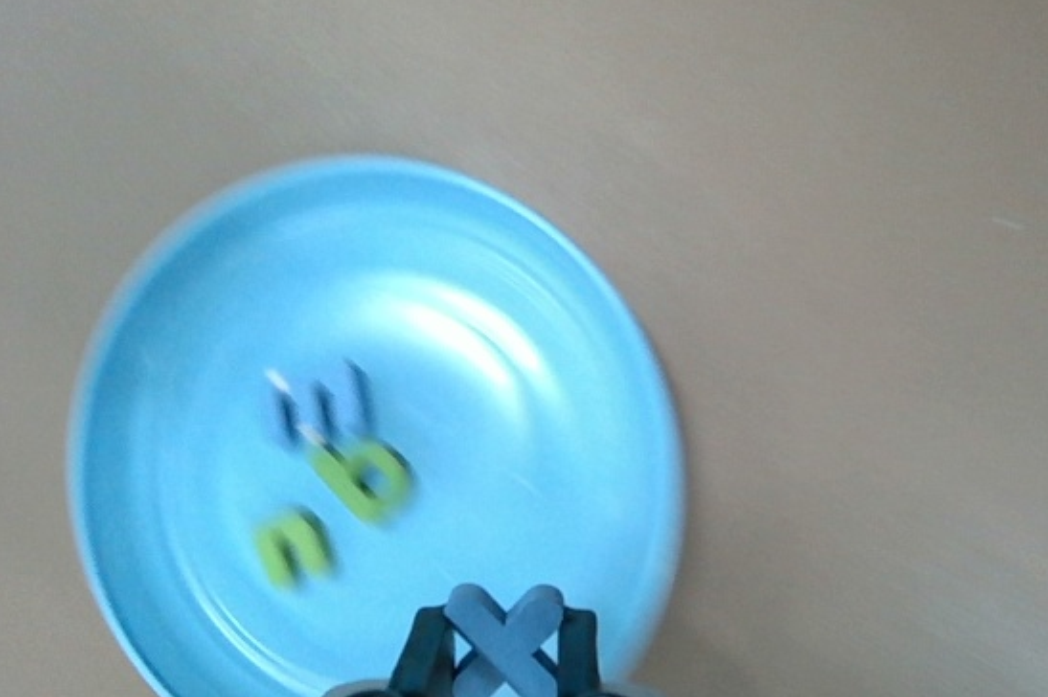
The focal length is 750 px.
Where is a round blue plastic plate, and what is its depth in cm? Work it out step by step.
Position in the image: (516, 385)
Edges: (69, 479), (666, 389)
Span in the image = √((666 - 69)² + (479 - 389)²) = 604 px
Physical span ≈ 19.5 cm
Depth = focal length · physical span / span in the image = 750 · 19.5 / 604 = 24.2 cm
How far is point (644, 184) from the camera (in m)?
0.238
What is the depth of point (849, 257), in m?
0.229
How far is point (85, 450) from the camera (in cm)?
24.3
